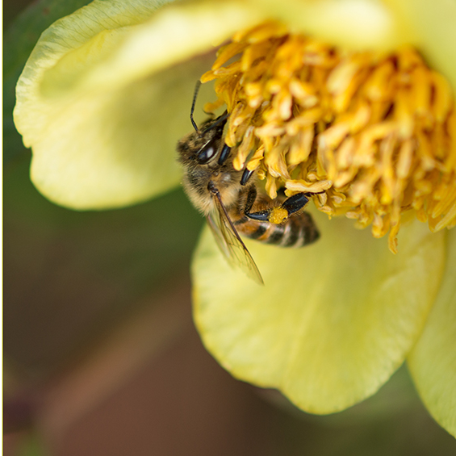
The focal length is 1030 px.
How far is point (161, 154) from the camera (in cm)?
9.7
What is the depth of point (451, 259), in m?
0.091
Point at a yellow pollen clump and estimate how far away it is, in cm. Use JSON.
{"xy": [342, 126], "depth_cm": 7.7}
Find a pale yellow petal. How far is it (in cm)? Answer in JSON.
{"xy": [319, 312], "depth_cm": 9.7}
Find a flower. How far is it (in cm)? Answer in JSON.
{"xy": [345, 162], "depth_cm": 7.8}
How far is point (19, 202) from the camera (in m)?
0.124
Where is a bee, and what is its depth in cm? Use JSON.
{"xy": [237, 198], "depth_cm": 9.4}
